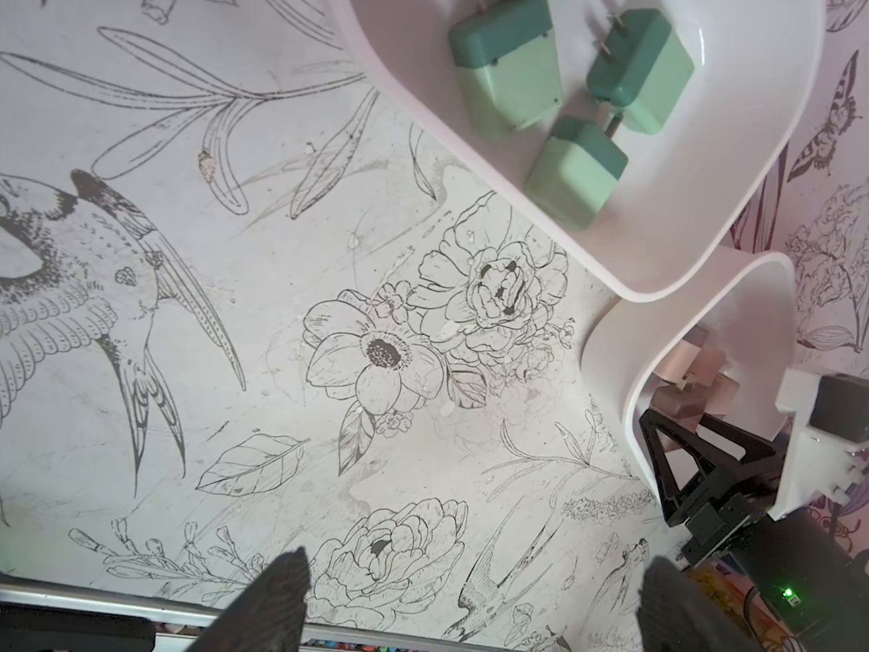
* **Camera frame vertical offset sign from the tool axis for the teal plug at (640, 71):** Up.
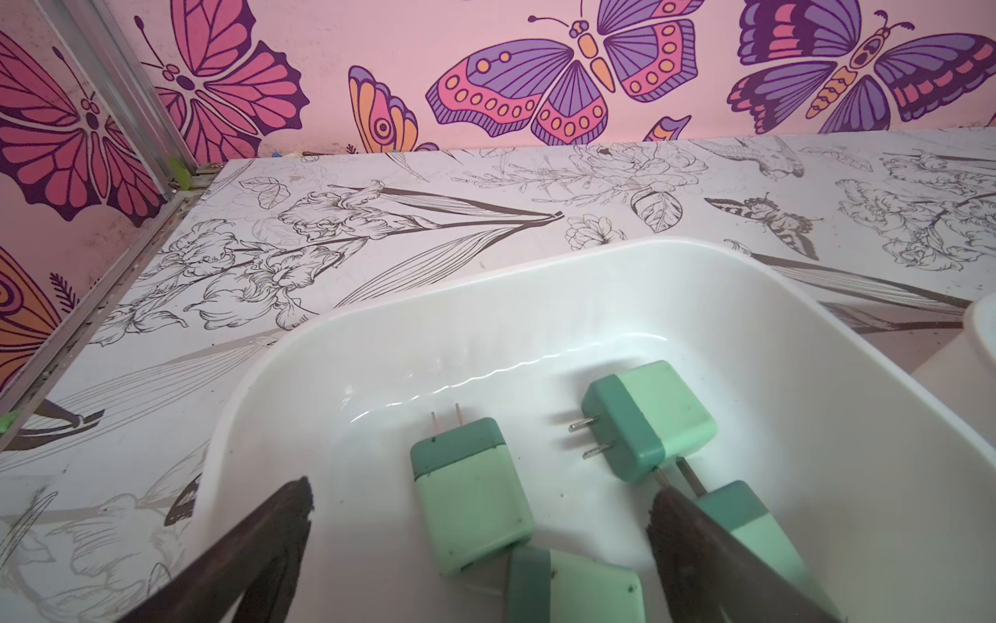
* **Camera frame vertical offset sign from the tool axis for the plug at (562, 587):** Down.
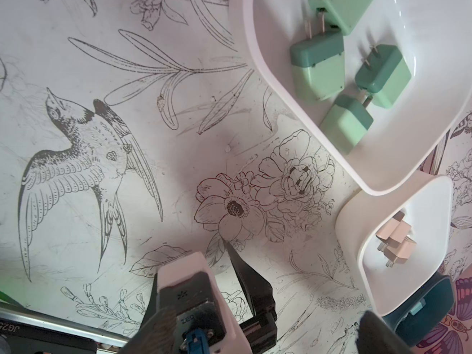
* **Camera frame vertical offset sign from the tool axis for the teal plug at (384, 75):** Up.
